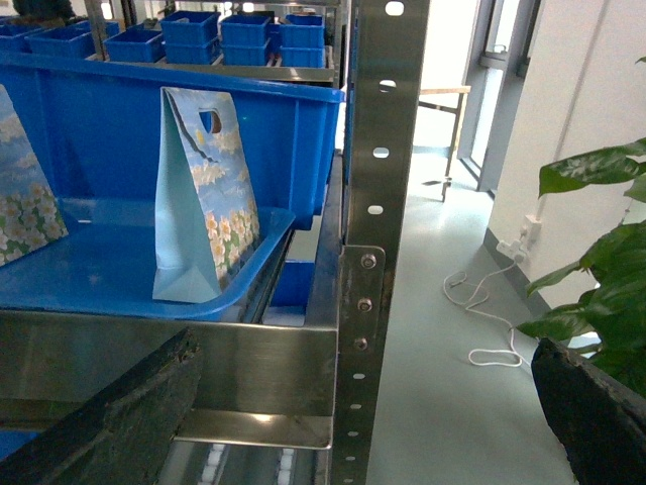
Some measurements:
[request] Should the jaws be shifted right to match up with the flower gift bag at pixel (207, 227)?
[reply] No.
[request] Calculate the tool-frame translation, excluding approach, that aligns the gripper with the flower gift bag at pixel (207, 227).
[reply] 9.8 cm left, 5.8 cm down.
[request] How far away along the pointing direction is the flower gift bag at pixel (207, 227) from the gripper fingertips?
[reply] Roughly 17.8 cm.
